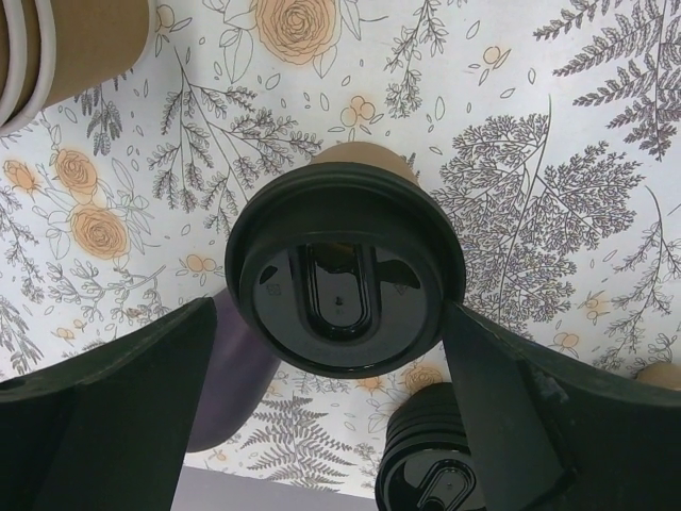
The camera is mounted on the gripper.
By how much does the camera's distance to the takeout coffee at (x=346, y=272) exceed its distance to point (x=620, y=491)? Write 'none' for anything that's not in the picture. 8.2 cm
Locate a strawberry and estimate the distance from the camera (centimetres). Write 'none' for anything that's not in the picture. none
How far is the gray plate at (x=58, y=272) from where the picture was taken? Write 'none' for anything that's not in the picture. none
